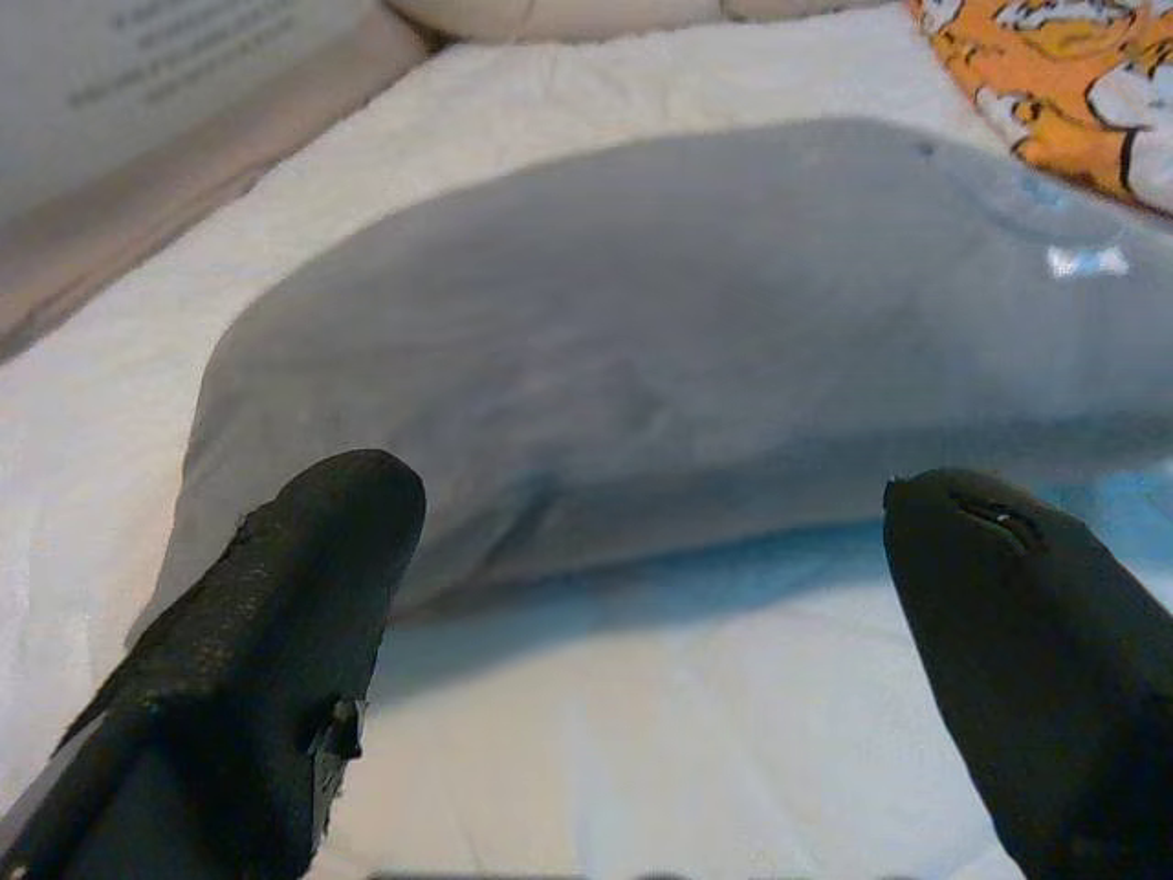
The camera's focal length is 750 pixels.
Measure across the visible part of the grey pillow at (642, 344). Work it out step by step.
Physical size ≈ 16.4 cm
Edge pixels: (606, 152), (682, 548)
Size in the image = √((682 − 606)² + (548 − 152)²) = 403 px
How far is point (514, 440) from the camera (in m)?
0.253
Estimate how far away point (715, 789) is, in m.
0.279
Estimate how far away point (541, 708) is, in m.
0.311
